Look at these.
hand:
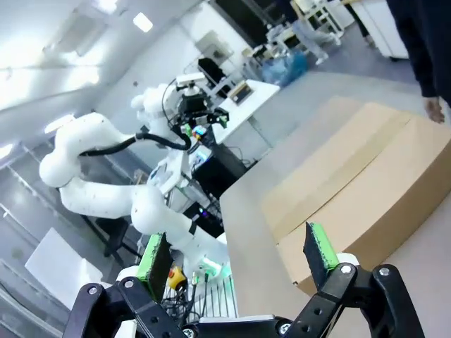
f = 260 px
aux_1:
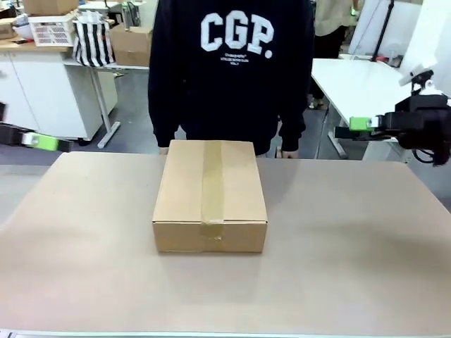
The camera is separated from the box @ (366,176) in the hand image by 0.38 m.
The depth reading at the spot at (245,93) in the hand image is 2.08 m.
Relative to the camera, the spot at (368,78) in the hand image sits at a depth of 2.34 m.
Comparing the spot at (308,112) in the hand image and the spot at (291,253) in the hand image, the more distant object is the spot at (308,112) in the hand image.
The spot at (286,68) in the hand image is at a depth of 3.75 m.
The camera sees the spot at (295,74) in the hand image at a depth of 3.79 m.
